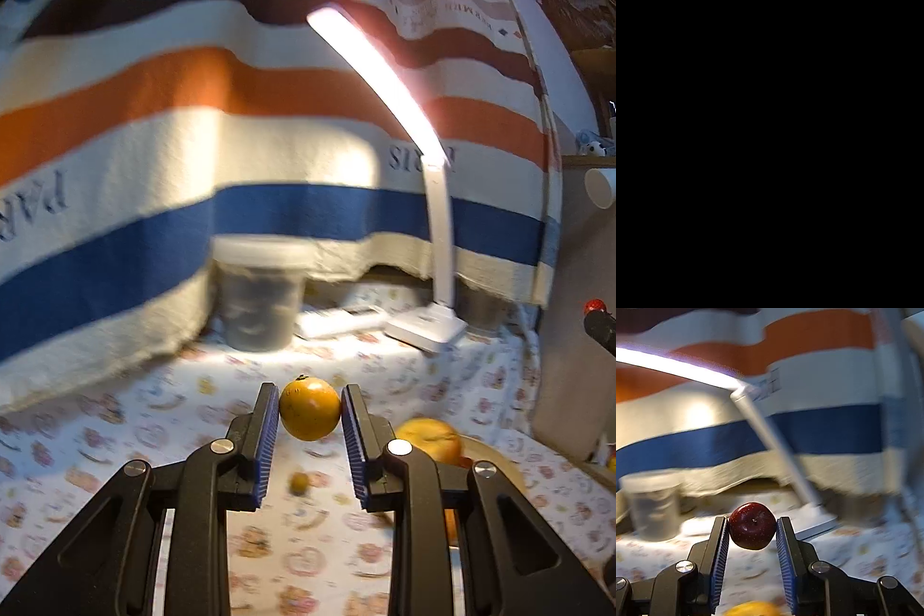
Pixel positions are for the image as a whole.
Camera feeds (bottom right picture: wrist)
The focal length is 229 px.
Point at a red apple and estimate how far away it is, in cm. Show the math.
Pixel: (753, 526)
Edge pixels: (752, 502), (752, 550)
Size in pixels = 550 − 502 = 48 px
Real size ≈ 2.6 cm
Distance = focal length × real size / size in pixels = 229 × 2.6 / 48 = 12.4 cm
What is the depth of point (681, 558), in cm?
31.2
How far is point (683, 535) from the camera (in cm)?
35.8
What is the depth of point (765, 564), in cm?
31.3
